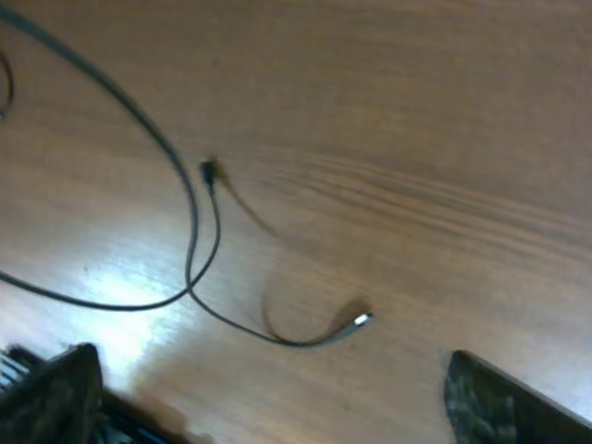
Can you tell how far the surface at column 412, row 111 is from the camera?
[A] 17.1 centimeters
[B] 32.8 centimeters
B
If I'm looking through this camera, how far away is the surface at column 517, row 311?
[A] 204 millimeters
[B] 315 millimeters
B
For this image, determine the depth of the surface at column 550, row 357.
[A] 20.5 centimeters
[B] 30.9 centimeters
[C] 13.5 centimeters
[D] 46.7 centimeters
B
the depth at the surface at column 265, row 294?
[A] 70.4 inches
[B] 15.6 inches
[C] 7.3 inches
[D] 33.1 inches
B
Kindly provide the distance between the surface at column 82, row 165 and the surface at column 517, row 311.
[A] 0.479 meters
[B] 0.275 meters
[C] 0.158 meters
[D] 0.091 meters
A
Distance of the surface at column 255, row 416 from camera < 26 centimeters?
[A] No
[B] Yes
A
